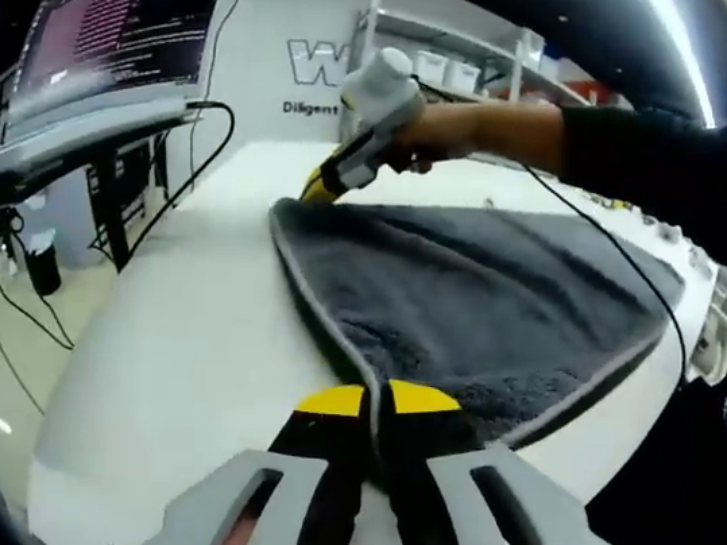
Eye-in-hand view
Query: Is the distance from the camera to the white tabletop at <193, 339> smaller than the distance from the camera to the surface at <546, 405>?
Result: No
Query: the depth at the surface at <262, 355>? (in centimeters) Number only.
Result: 14.6
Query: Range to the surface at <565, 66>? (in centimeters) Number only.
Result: 257.0
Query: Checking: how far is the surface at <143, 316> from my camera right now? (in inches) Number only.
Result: 5.8
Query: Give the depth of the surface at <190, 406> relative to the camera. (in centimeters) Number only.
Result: 10.7
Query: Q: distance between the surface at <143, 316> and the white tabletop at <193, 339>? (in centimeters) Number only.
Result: 4.8
